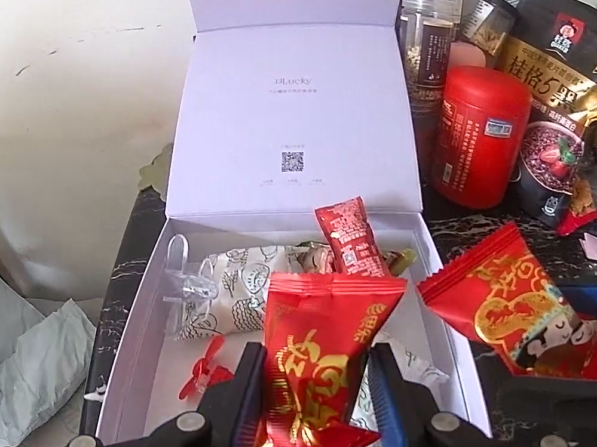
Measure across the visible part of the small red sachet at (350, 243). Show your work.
True span ≈ 3.2 cm
Edges: (332, 250), (373, 235)
Span in the image = √((373 − 332)² + (250 − 235)²) = 44 px
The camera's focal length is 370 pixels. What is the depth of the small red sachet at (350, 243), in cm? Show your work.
Depth = focal length × true span ÷ span in the image = 370 × 3.2 ÷ 44 = 26.9 cm
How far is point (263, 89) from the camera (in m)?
0.327
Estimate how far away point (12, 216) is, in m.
0.538
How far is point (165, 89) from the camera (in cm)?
46.4
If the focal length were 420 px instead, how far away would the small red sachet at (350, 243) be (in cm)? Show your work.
Depth = focal length × true span ÷ span in the image = 420 × 3.2 ÷ 44 = 30.5 cm
